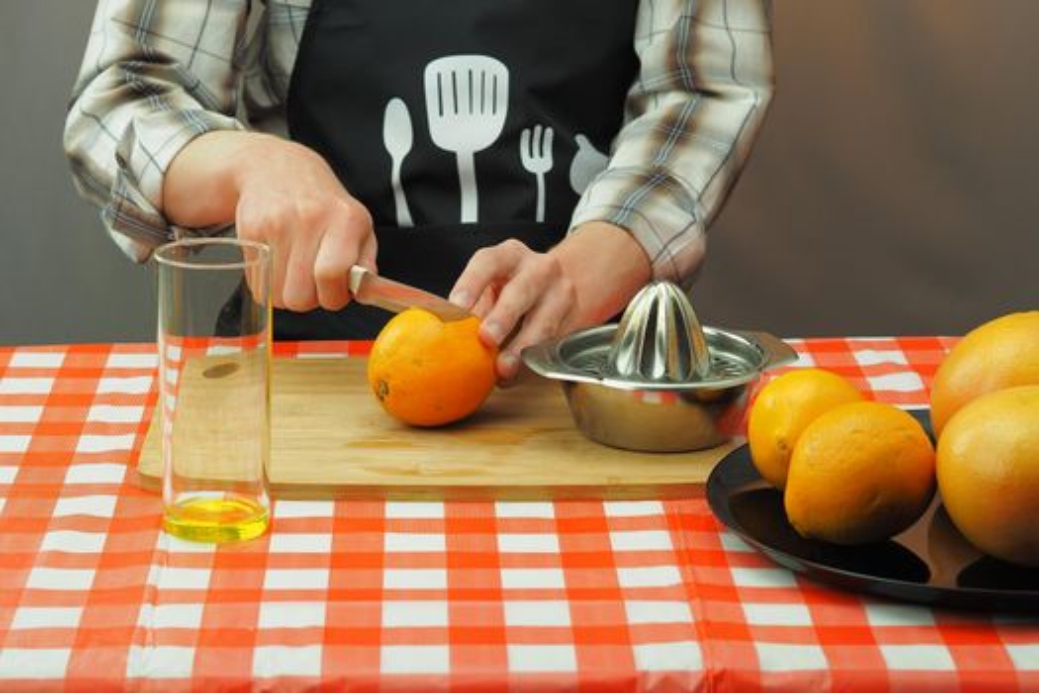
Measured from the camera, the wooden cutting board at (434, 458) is 6 ft away.
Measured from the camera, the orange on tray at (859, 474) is 5 ft away.
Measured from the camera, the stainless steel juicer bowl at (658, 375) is 6 ft away.
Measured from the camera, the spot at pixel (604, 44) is 7 ft away.
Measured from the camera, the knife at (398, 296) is 6 ft away.
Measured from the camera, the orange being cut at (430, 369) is 6 ft away.
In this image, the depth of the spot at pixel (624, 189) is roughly 7 ft.
